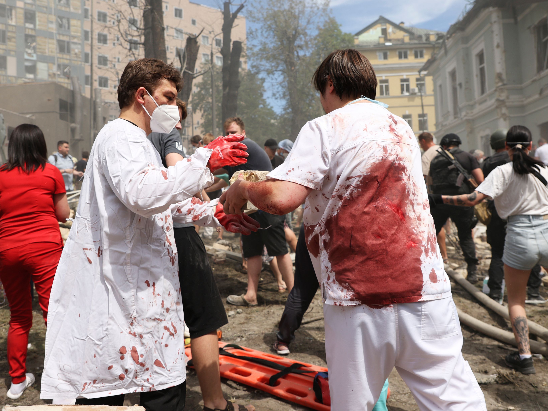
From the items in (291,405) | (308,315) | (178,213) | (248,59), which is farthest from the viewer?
(248,59)

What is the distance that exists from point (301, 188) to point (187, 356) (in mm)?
2378

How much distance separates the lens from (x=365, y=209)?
5.07ft

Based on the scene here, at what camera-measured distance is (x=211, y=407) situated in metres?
2.52

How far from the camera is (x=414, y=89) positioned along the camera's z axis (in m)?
43.0

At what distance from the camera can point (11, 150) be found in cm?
310

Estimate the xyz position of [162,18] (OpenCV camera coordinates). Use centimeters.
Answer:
(-260, -437, 1009)

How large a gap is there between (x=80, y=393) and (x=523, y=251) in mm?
3183

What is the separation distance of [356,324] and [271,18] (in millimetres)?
25225

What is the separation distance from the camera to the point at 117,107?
61.4 ft

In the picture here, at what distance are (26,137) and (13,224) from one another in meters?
0.63

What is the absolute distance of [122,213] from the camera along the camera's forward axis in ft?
5.85

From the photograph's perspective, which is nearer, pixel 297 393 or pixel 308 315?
pixel 297 393

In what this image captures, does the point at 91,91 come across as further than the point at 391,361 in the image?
Yes

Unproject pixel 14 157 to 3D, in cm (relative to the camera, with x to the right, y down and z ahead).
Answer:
(-185, -34, 312)

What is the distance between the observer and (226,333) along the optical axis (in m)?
4.24

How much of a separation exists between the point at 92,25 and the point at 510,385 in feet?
56.4

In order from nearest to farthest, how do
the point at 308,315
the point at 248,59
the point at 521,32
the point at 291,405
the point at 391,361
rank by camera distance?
1. the point at 391,361
2. the point at 291,405
3. the point at 308,315
4. the point at 521,32
5. the point at 248,59

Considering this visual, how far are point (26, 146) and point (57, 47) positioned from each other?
19764mm

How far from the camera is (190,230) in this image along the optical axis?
100.0 inches

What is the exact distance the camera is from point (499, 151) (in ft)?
17.0

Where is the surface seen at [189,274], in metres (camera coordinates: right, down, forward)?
(-0.46, 0.38, 2.37)

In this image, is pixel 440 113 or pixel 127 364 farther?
pixel 440 113
